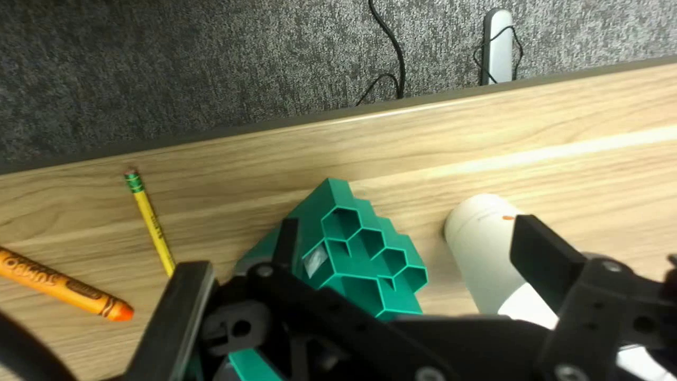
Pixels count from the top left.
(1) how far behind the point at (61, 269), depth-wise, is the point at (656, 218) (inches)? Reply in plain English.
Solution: Roughly 2.2 inches farther from the camera.
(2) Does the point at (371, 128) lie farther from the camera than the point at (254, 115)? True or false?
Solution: False.
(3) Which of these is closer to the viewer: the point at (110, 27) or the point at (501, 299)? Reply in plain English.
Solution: Pretty sure it's the point at (501, 299).
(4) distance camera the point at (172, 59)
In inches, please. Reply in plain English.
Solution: Its depth is about 37.7 inches.
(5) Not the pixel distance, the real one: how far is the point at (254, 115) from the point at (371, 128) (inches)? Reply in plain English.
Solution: It comes to 32.4 inches.
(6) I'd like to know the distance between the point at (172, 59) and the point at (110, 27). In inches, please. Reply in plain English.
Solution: Close to 5.6 inches.
